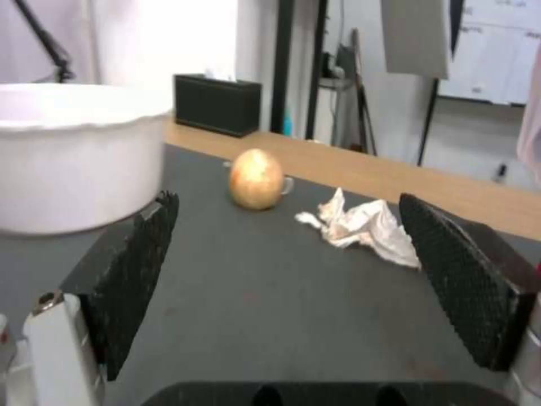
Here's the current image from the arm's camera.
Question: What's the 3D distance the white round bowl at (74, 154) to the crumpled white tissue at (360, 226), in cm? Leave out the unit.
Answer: 30.9

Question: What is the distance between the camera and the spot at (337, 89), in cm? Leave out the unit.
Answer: 189.6

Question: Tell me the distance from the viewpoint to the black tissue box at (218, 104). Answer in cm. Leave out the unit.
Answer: 69.3

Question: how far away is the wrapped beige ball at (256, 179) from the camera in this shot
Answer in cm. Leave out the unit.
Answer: 36.2

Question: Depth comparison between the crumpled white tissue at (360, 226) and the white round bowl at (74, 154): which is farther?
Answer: crumpled white tissue

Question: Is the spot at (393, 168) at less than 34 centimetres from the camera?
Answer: no

